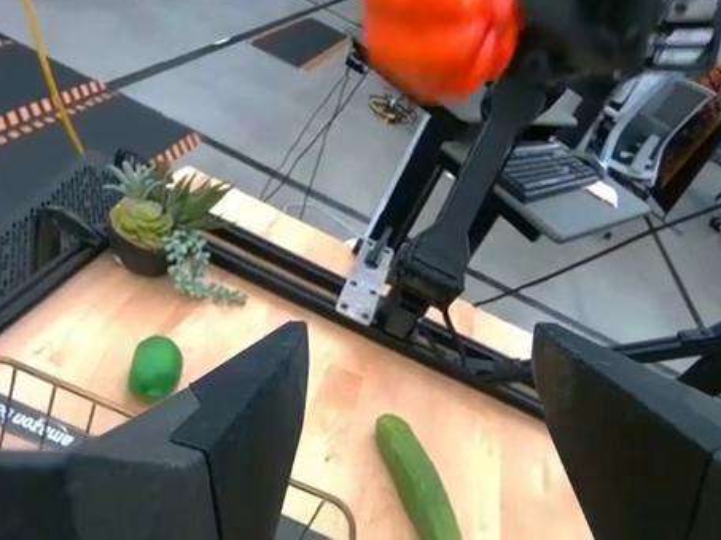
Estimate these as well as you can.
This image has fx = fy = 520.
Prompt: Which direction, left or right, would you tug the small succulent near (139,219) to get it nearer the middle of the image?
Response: Right.

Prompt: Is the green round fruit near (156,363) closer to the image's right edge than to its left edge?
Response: No.

